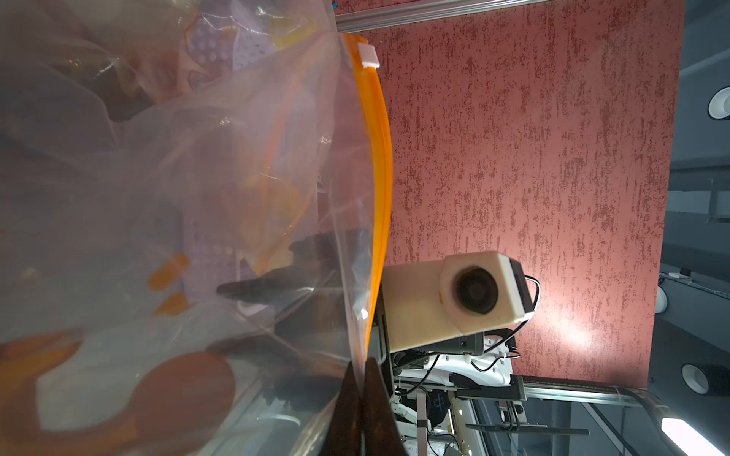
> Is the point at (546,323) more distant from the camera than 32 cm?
Yes
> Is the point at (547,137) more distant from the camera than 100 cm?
No
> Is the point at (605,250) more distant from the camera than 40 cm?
Yes
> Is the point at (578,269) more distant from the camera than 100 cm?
No
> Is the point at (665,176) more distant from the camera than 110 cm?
No
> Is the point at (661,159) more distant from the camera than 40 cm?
Yes
